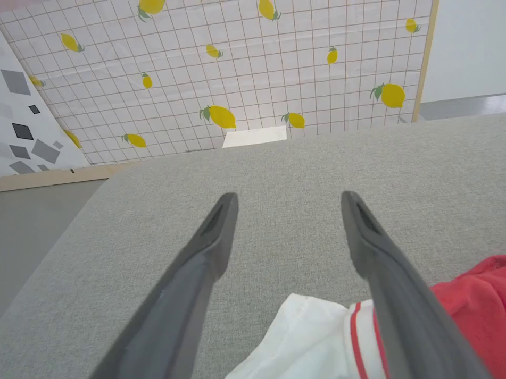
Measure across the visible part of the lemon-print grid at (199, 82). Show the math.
True size ≈ 123.8 cm
Edge pixels: (42, 82), (421, 82)
Apparent size = 421 - 42 = 379 px
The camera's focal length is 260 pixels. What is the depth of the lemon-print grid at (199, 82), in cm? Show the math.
Distance from the camera = focal length · true size / apparent size = 260 · 123.8 / 379 = 84.9 cm
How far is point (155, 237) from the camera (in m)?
0.286
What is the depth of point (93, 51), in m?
0.762
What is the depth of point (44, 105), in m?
0.855
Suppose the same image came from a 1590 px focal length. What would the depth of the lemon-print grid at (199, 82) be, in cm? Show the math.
Distance from the camera = focal length · true size / apparent size = 1590 · 123.8 / 379 = 519.4 cm
